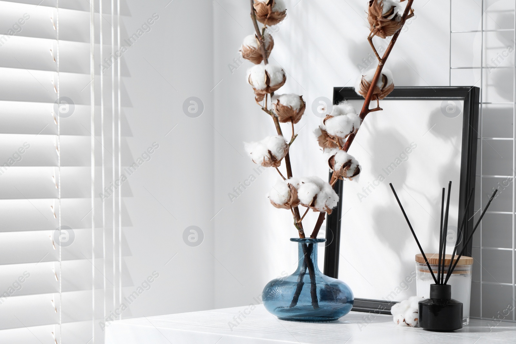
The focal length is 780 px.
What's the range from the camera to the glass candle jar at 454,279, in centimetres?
~120.3 cm.
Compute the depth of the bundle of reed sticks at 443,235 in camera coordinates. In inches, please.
~47.1 in.
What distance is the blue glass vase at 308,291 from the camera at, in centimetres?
~121.4 cm.
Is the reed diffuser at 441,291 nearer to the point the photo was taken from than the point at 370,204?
Yes.
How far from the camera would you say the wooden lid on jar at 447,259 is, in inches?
~47.7 in.
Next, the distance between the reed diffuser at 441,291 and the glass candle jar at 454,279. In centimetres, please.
~5.9 cm.
